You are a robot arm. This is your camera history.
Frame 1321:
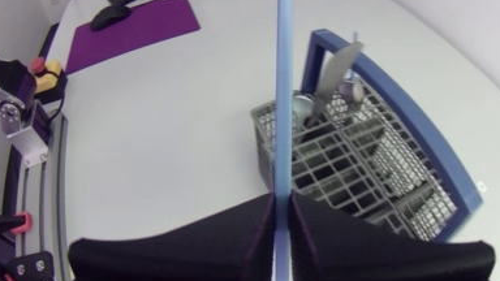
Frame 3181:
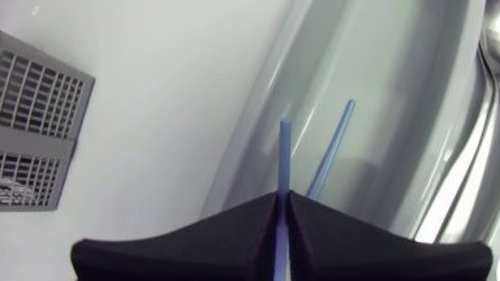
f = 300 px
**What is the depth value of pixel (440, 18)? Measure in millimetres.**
~153 millimetres.

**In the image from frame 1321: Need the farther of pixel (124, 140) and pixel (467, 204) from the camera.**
Pixel (124, 140).

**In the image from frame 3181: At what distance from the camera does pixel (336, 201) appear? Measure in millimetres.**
~167 millimetres.

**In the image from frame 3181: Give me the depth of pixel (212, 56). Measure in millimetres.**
~210 millimetres.

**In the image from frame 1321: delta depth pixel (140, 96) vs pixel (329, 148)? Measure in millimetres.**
~242 millimetres.

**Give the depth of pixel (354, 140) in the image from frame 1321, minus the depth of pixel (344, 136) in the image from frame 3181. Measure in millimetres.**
117 millimetres.

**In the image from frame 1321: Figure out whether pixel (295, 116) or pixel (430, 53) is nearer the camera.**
Pixel (295, 116).

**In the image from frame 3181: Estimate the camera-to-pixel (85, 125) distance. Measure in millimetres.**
~248 millimetres.

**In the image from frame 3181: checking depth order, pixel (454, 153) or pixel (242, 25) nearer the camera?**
Pixel (454, 153).

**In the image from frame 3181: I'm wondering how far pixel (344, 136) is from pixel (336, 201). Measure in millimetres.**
~39 millimetres.

